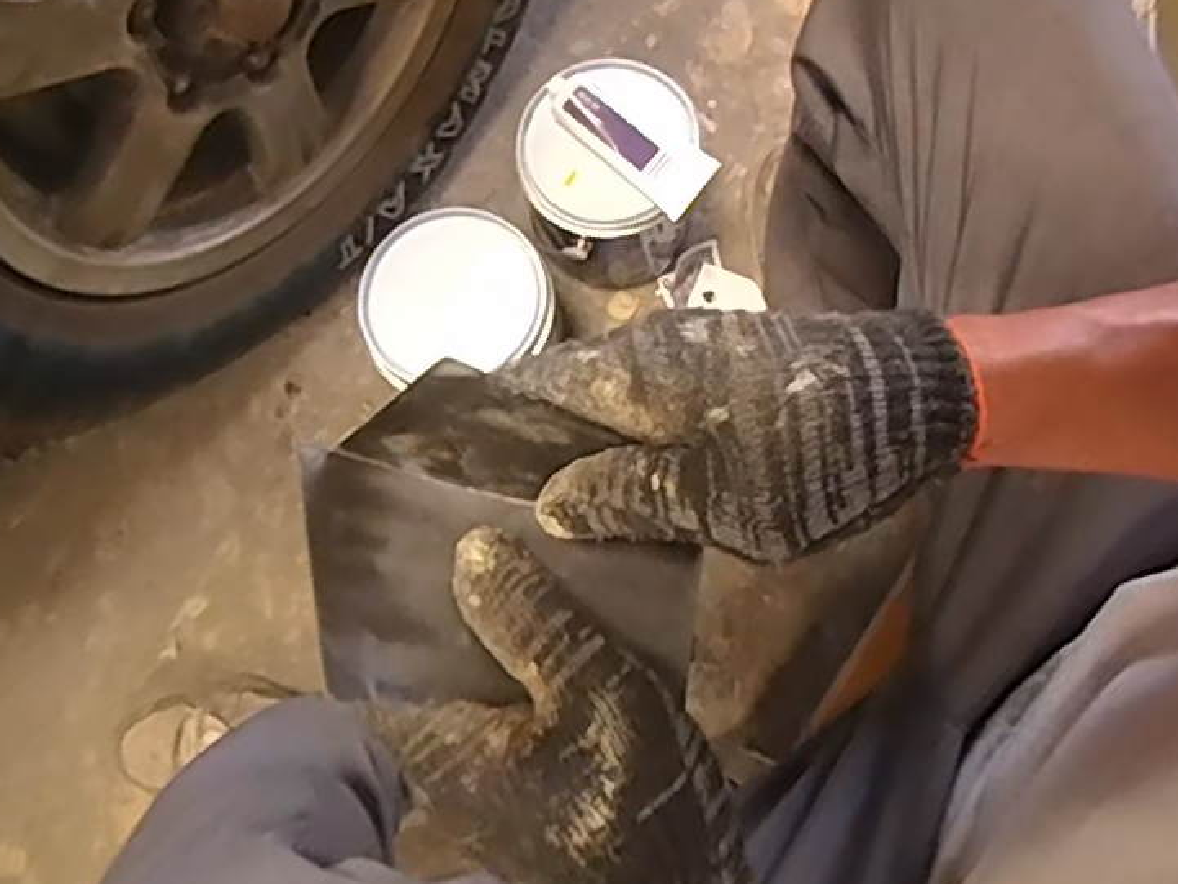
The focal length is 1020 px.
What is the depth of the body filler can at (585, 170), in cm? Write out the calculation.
Edge pixels: (612, 57), (614, 288)
True size ≈ 19.8 cm
Size in the image = √((614 − 612)² + (288 − 57)²) = 231 px
Depth = focal length × true size ÷ size in the image = 1020 × 19.8 ÷ 231 = 87.4 cm
